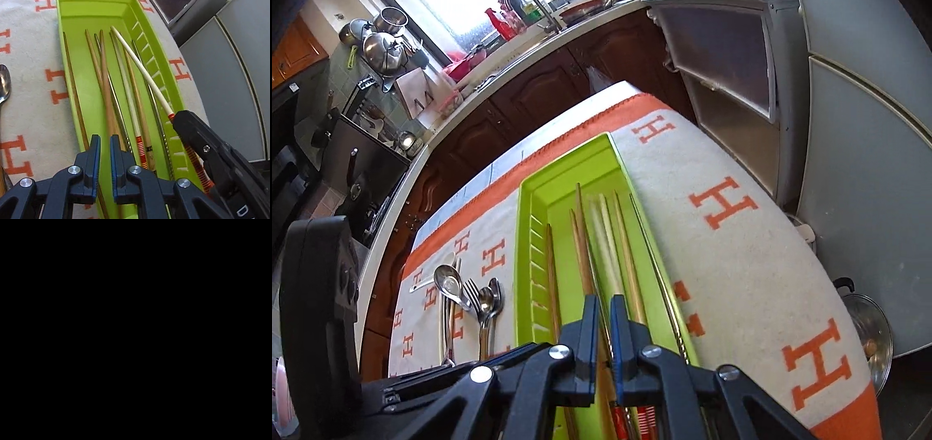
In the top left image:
What's the camera depth reading for the surface at (117,132)? ~17.2 cm
The surface at (213,118) closer than the surface at (96,83)? No
Of the surface at (163,29) and the brown wooden chopstick seen at (106,78), which is a longer way from the camera? The surface at (163,29)
Tell me how far into the scene the lime green tray seen at (69,2) sits, measured from the camera. ~16.1 cm
The brown wooden chopstick seen at (106,78) from the lime green tray seen at (69,2), distance? ~12.0 cm
Work out how much farther the surface at (204,3) lies from the camera than the surface at (160,182) does. ~38.8 cm
